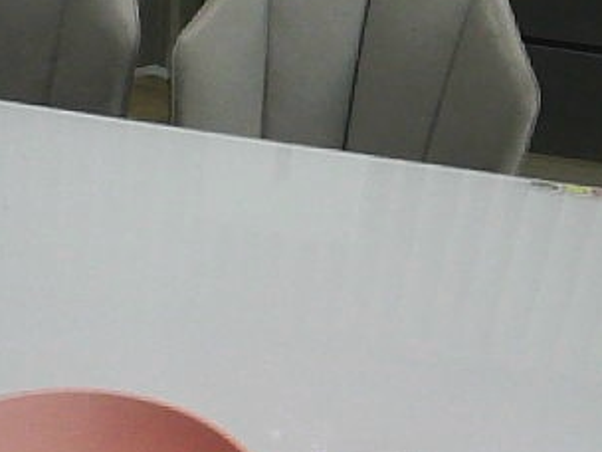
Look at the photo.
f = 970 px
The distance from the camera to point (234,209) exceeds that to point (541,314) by 0.102 m.
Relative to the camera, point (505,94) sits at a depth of 1.256 m.
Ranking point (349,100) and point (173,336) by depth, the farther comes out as point (349,100).
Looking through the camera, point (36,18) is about 1.371 m away.
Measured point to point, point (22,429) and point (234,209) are 0.395 m apart.
